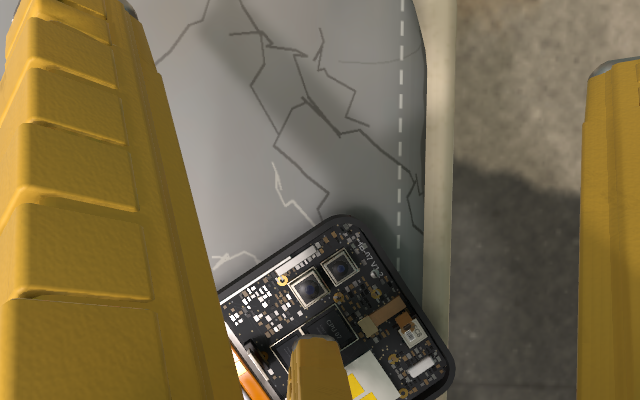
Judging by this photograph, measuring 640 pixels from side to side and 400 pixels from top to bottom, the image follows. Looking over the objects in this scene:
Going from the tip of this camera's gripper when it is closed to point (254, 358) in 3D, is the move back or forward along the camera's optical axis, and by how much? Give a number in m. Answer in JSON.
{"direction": "forward", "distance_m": 0.036}

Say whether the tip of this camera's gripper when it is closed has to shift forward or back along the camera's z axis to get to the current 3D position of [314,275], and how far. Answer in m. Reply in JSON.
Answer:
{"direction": "forward", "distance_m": 0.045}

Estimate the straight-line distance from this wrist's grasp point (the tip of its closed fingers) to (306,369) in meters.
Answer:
0.055

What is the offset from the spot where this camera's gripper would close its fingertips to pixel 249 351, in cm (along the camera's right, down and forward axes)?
(-3.1, 5.6, 3.9)

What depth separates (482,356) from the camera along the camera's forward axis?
0.650m

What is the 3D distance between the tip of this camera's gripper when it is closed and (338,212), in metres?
0.053

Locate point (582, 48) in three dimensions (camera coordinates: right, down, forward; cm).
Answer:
(31.4, -18.1, 62.4)

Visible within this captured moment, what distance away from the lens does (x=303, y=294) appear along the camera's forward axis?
18.0cm

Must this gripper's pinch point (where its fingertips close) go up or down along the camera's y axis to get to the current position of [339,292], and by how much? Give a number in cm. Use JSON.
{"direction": "down", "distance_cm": 3.9}

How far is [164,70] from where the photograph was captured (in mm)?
178

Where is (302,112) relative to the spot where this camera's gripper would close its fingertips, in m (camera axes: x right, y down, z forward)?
(-0.013, -0.025, 0.048)

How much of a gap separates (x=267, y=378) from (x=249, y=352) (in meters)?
0.010

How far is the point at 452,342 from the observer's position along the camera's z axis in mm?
645

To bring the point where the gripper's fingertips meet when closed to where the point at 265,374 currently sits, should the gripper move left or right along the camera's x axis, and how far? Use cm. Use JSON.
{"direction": "left", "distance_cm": 2.5}

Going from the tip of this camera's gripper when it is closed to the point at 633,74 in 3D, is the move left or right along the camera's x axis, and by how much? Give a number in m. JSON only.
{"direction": "right", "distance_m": 0.057}

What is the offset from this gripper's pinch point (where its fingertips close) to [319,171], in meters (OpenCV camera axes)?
(-0.007, -0.004, 0.050)

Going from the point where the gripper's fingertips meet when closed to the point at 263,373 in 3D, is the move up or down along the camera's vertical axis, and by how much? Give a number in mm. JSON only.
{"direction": "down", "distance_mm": 63}

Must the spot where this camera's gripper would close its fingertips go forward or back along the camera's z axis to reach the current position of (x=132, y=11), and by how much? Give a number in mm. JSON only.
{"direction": "back", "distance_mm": 30}
